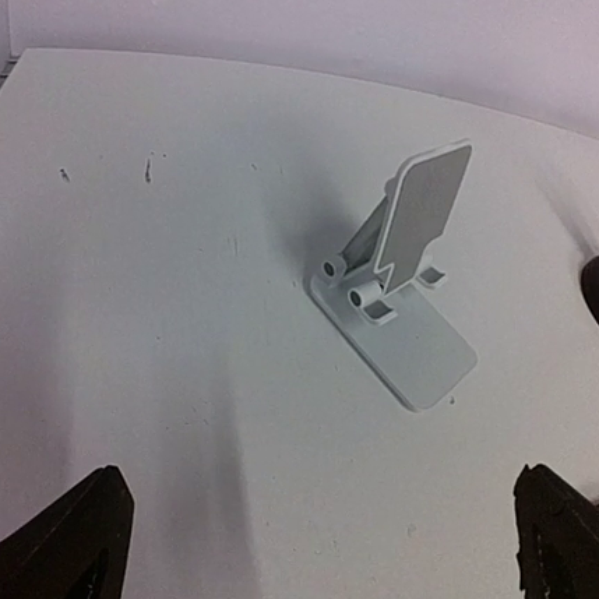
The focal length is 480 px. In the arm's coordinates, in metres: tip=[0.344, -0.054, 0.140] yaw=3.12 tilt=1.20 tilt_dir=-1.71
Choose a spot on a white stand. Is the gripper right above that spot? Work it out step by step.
White stand: at (363, 286)
Where the gripper would land: (237, 560)
Offset right in the picture ≈ 0.051 m
Offset up in the picture ≈ 0.142 m
Picture right, in the arm's axes = (cos(yaw), sin(yaw)) = (cos(3.12), sin(3.12)) = (-1.000, 0.022)
Picture up, in the arm's axes = (-sin(yaw), cos(yaw)) = (-0.022, -1.000)
Move = offset right · picture right + offset up · picture up = 0.051 · (-1.000, 0.022) + 0.142 · (-0.022, -1.000) = (-0.054, -0.141) m
New position = tip + move = (0.344, -0.054) + (-0.054, -0.141) = (0.290, -0.195) m
Length of the move = √((-0.054)² + (-0.141)²) = 0.151 m
Lined up (within 0.02 m)? 0.151 ≥ 0.02, so no
